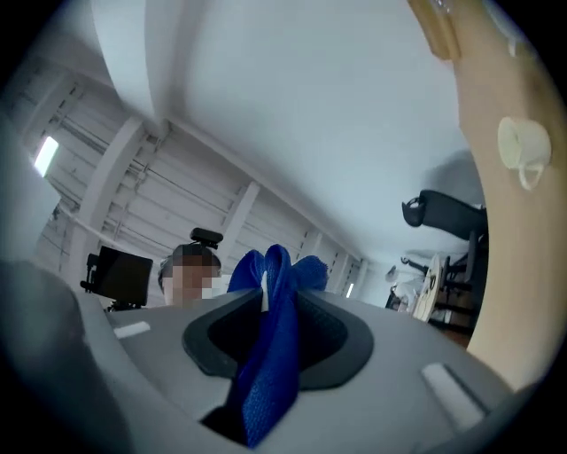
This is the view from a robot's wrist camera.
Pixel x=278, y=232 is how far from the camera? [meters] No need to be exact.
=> Estimated at 2.37 m.
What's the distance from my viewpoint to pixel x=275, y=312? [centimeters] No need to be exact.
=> 9 cm or so.
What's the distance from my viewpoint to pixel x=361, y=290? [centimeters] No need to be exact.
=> Pixel x=361, y=290 sits about 344 cm away.
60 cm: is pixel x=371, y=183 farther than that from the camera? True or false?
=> True
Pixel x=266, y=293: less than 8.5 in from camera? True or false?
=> True
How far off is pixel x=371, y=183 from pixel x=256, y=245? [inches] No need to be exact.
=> I get 70 in.
